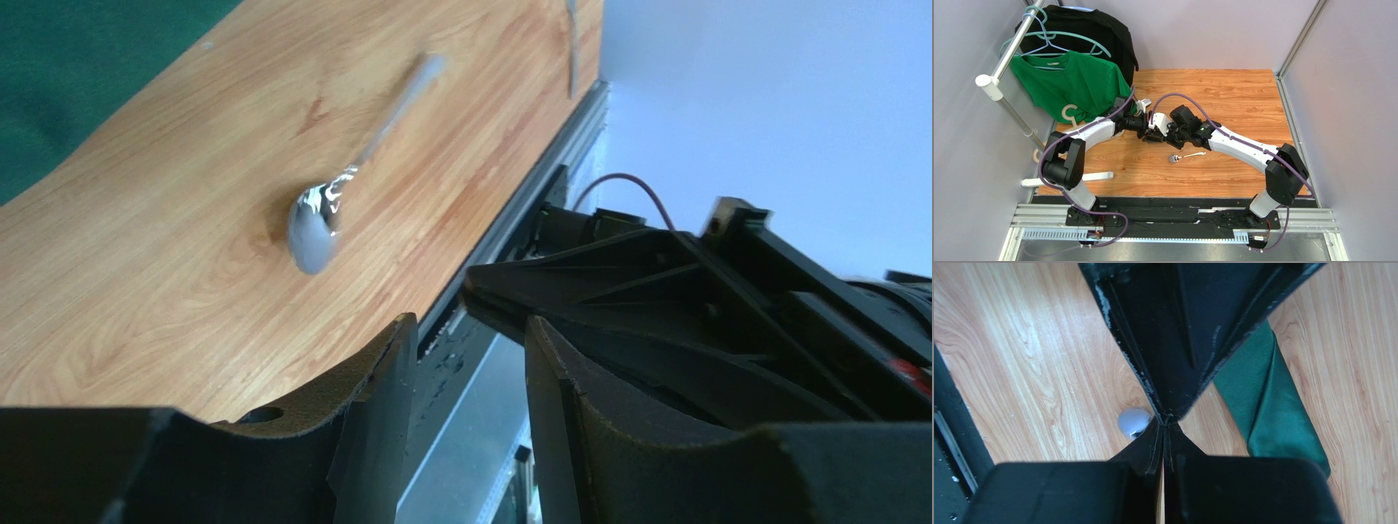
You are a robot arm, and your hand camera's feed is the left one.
measured depth of the spoon at (x=322, y=213):
26 centimeters.
distance camera to pixel (x=458, y=422):
54 centimeters.
pixel (x=480, y=177) observed depth:
42 centimeters.
measured depth of pixel (x=125, y=174):
16 centimeters.
distance camera to pixel (x=722, y=160):
73 centimeters.
closer to camera (pixel (x=487, y=396) vs pixel (x=74, y=106)):
Pixel (x=74, y=106).
pixel (x=37, y=42) z-depth:
13 centimeters.
the spoon at (x=322, y=213) / pixel (x=480, y=177) distance:
20 centimeters.
